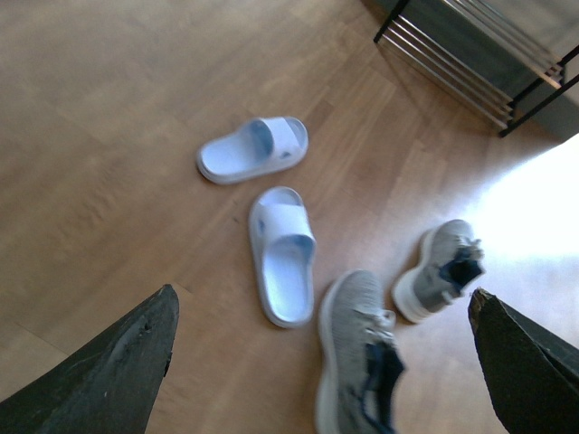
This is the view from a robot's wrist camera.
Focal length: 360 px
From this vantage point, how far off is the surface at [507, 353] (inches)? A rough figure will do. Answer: about 3 in
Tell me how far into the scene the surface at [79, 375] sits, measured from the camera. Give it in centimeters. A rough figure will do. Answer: about 6 cm
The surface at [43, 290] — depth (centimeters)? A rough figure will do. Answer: about 48 cm
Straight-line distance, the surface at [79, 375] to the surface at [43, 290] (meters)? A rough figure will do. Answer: about 0.51 m
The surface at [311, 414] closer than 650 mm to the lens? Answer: yep
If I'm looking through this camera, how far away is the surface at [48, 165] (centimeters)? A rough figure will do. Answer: about 55 cm
